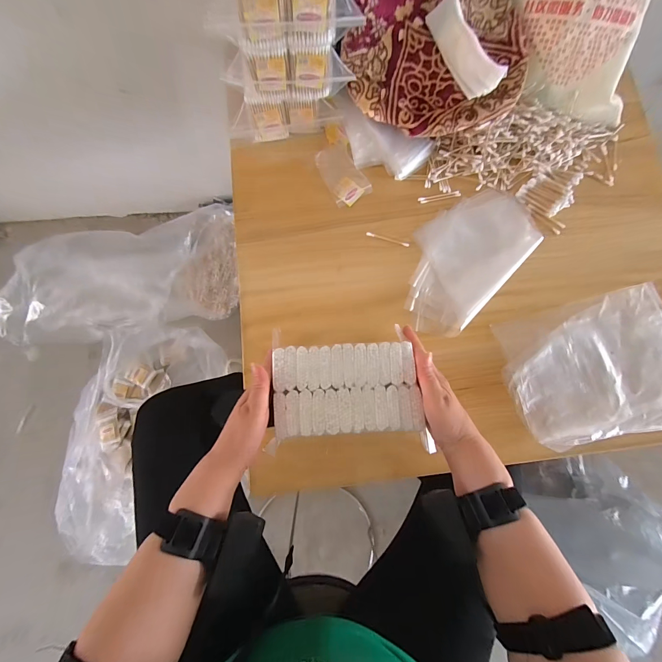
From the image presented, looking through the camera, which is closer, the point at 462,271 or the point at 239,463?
the point at 239,463

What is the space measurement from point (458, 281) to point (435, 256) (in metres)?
0.06

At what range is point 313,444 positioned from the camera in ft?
1.55

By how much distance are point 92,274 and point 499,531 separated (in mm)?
919

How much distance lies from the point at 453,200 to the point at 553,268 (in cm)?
20.2

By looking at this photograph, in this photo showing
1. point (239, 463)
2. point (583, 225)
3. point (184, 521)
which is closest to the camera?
point (184, 521)

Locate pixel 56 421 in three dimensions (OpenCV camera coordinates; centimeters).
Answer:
(-83.0, 27.4, 95.2)

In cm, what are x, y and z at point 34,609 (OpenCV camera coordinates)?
(-81.9, 76.8, 87.0)

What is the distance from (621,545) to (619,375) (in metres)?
0.50

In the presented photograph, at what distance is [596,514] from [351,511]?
23.04 inches

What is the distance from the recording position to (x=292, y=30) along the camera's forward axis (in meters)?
0.39

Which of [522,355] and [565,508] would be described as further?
[565,508]

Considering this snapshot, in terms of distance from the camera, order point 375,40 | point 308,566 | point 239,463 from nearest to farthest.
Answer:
point 239,463 → point 375,40 → point 308,566

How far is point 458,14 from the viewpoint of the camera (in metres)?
0.46

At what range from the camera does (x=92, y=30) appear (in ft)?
2.88

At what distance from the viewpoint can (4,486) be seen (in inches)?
34.47

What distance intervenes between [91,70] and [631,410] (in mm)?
1521

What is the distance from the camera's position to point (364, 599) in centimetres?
48.5

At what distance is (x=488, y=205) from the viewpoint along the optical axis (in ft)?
1.74

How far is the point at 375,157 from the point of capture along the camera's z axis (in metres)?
0.53

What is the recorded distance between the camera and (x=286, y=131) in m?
0.54

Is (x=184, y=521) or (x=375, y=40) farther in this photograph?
(x=375, y=40)

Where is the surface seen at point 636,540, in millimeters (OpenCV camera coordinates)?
(671, 460, 691)
